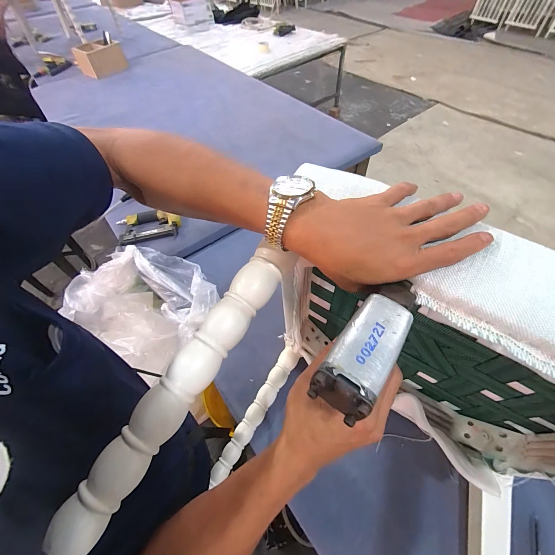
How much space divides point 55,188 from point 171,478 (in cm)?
37.0

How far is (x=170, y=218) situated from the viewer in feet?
2.968

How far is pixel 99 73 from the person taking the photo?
1747mm

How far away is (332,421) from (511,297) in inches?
7.15

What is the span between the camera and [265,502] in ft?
0.840

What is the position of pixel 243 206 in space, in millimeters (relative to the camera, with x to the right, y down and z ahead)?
(-29, -60, 239)

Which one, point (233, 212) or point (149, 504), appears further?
point (149, 504)

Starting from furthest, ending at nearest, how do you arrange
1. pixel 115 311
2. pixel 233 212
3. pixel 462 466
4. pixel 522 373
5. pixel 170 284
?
pixel 115 311
pixel 170 284
pixel 462 466
pixel 522 373
pixel 233 212

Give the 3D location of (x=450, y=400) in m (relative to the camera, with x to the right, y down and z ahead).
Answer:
(0.329, 0.233, 0.531)

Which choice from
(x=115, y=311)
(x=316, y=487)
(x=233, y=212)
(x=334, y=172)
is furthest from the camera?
(x=115, y=311)

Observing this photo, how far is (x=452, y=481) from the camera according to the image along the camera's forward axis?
1.729 feet

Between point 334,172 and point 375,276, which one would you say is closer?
point 375,276

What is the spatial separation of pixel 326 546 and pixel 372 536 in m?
0.086

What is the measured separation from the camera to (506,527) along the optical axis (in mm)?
464

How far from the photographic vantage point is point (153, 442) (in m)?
0.207

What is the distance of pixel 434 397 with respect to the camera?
56.8 cm

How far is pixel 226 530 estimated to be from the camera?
0.254 m

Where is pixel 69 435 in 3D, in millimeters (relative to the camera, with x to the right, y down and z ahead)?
(-158, 120, 213)

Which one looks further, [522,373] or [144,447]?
[522,373]

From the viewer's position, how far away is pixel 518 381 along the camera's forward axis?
0.373 m

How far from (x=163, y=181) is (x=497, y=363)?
1.509ft

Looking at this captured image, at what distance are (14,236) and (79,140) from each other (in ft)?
0.328

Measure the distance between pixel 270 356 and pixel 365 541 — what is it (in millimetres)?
378
